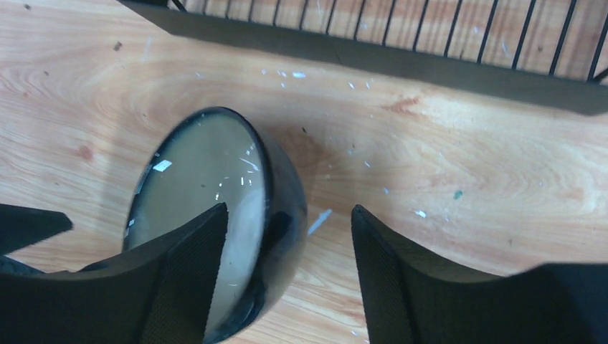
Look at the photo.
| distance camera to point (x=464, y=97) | 19.2 centimeters |
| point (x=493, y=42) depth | 18.7 centimeters |
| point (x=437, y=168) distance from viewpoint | 19.6 centimeters |
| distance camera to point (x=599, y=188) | 17.5 centimeters |
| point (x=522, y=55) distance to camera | 18.3 centimeters |
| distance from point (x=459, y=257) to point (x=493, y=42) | 13.5 centimeters |
